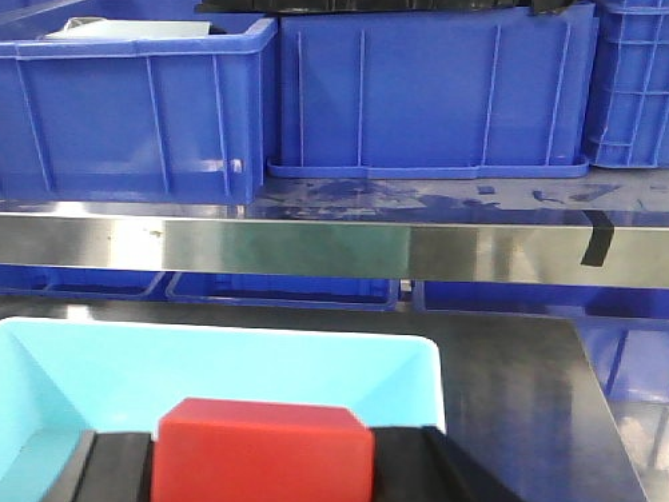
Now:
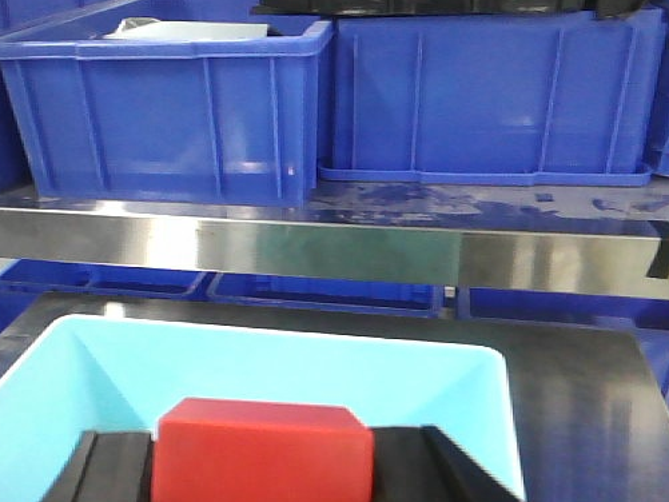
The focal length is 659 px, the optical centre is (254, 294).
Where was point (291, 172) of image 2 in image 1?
[238, 170]
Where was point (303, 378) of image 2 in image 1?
[247, 374]
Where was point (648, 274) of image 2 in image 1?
[583, 262]
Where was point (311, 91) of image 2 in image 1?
[255, 88]
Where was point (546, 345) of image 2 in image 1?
[489, 334]
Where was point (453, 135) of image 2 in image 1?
[398, 130]
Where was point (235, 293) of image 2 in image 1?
[194, 292]
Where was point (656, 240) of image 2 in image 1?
[589, 229]
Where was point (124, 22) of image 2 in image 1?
[70, 21]
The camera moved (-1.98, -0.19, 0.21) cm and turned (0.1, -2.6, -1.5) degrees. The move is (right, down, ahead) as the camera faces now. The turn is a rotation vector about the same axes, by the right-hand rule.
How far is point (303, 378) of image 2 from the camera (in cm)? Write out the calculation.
In image 1: (247, 374)
Lens distortion: small
Without the rotation = (247, 374) rotated by (-0.1, 2.6, 1.5) degrees = (275, 375)
Disparity in x = 275 − 303 = -28 px
Pixels from centre = 275 − 254 = 21 px
Depth = (focal length × move right − pixels from centre × move ahead) / disparity = (659 × (-1.98) − 21 × 0.21) / (-28) = (-1304.82 − 4.41) / (-28) = -1309.23 / (-28) = 46.8 cm
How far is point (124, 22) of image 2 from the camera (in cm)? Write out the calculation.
In image 1: (70, 21)
Lens distortion: small
Without the rotation = (70, 21) rotated by (-0.1, 2.6, 1.5) degrees = (109, 21)
Disparity in x = 109 − 124 = -15 px
Pixels from centre = 109 − 254 = -145 px
Depth = (focal length × move right − pixels from centre × move ahead) / disparity = (659 × (-1.98) − (-145) × 0.21) / (-15) = (-1304.82 − (-30.45)) / (-15) = -1274.37 / (-15) = 85.0 cm
